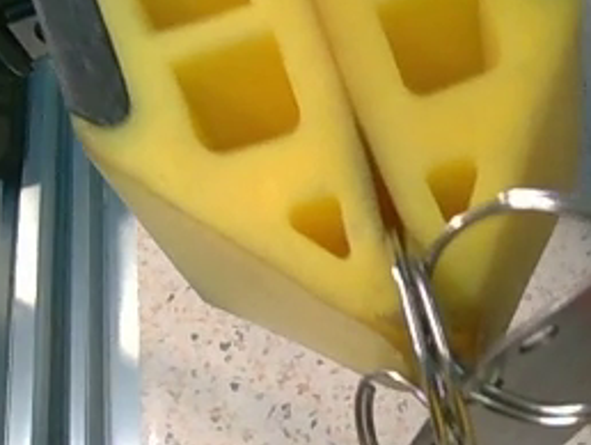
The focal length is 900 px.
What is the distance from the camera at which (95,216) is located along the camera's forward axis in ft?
1.233

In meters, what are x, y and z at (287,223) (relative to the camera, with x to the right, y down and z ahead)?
(-0.001, 0.000, 0.083)

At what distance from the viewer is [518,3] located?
0.084 meters

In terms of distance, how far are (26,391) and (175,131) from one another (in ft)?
0.889

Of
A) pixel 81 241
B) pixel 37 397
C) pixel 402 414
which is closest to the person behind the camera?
pixel 402 414

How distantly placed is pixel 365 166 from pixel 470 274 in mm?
14

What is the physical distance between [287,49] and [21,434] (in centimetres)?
27.2

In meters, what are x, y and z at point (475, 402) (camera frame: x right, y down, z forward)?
(0.019, 0.019, 0.091)

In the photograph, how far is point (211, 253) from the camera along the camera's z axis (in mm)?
89

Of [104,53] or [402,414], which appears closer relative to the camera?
[104,53]

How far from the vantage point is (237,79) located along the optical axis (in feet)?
0.293

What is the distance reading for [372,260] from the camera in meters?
0.082

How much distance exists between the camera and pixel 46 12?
0.091 meters

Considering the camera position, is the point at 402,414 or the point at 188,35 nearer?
the point at 188,35

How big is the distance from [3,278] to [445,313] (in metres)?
0.311

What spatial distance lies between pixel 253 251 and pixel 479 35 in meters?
0.032

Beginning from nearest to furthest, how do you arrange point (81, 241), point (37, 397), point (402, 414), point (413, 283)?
point (413, 283) < point (402, 414) < point (37, 397) < point (81, 241)

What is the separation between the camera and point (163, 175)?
0.086 m

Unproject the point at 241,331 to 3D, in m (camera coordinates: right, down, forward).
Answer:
(-0.019, 0.039, 0.327)

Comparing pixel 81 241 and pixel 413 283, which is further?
pixel 81 241

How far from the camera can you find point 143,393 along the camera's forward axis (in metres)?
0.322

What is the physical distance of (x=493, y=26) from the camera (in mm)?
85
